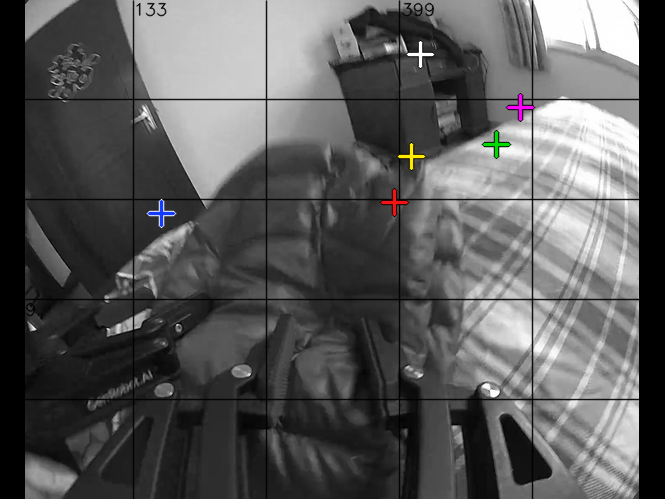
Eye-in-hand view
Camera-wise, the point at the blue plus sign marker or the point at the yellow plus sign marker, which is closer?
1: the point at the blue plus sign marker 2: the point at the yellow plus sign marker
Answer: 1
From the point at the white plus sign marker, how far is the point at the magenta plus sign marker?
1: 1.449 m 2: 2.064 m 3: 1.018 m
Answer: 3
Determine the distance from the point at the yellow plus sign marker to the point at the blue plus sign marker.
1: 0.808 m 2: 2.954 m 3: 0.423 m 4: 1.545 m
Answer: 4
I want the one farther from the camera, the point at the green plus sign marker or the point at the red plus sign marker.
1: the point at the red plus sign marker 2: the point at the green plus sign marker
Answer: 2
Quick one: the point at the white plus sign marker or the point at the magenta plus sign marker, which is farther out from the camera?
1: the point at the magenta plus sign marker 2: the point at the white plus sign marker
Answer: 1
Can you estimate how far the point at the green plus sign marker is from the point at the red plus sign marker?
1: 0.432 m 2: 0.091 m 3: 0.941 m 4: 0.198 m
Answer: 1
